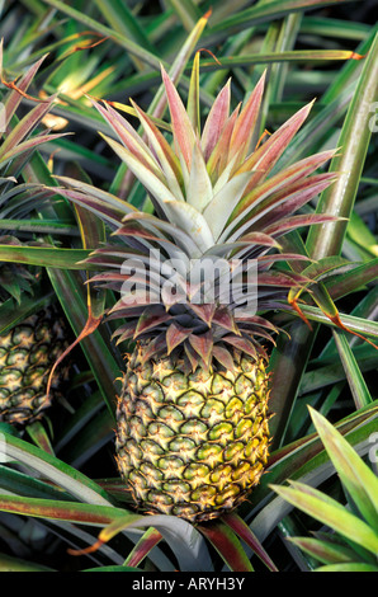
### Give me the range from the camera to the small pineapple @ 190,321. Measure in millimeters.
693 mm

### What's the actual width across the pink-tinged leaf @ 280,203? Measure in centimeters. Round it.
2 cm

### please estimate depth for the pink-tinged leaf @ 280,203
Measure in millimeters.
668 mm

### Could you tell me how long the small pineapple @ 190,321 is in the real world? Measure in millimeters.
352 mm

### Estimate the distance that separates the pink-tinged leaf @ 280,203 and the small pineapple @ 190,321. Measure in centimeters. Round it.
12 cm

